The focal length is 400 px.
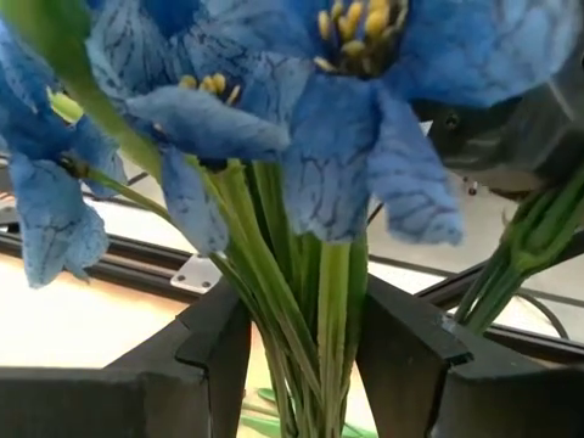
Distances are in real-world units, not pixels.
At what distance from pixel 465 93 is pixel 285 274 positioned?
48 mm

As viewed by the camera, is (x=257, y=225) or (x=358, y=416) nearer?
(x=257, y=225)

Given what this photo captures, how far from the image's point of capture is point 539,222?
89mm

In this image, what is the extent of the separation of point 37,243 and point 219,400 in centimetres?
4.8

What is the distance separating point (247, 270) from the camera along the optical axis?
0.08 m

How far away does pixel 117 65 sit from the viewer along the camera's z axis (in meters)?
0.06

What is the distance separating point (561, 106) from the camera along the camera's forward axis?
75 mm

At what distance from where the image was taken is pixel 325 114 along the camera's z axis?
61 mm

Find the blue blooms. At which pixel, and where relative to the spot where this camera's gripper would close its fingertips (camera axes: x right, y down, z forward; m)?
[337, 90], offset (0.005, -0.040, -0.049)

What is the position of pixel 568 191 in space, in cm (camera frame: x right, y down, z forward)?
(5.7, -0.6, 8.5)

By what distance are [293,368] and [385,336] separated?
0.03 metres

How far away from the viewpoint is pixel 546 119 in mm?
78

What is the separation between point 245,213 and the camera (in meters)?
0.08

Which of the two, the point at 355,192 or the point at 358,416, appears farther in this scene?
the point at 358,416

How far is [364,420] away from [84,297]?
12.36 inches

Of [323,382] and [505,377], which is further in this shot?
[323,382]

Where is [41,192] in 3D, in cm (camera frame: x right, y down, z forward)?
(-4.9, -0.5, 7.3)

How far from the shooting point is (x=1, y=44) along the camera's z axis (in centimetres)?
6.4
